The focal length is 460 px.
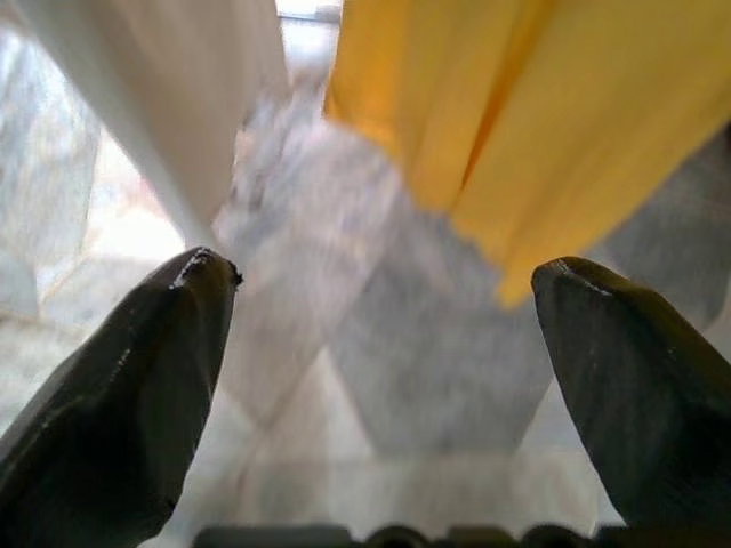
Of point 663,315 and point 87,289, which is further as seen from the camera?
point 87,289

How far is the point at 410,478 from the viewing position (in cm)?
64.0

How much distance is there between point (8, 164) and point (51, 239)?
185 millimetres

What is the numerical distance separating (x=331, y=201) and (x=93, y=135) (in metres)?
0.468

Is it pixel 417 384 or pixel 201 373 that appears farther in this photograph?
pixel 417 384

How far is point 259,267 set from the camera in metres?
0.749

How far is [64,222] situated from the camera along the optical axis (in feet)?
2.573

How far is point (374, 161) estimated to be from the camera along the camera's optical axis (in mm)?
819

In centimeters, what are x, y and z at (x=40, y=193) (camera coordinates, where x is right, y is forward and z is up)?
(-57.1, 80.5, 12.9)

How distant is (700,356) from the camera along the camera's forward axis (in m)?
0.062

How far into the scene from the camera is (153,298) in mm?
72

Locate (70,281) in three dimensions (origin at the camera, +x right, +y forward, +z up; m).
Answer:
(-0.481, 0.746, -0.024)

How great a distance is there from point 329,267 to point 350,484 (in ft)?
1.060

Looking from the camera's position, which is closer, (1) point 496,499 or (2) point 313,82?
(1) point 496,499

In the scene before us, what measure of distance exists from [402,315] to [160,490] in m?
0.657

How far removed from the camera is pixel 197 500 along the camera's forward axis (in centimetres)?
62.9

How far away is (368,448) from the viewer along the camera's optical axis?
65.4 centimetres
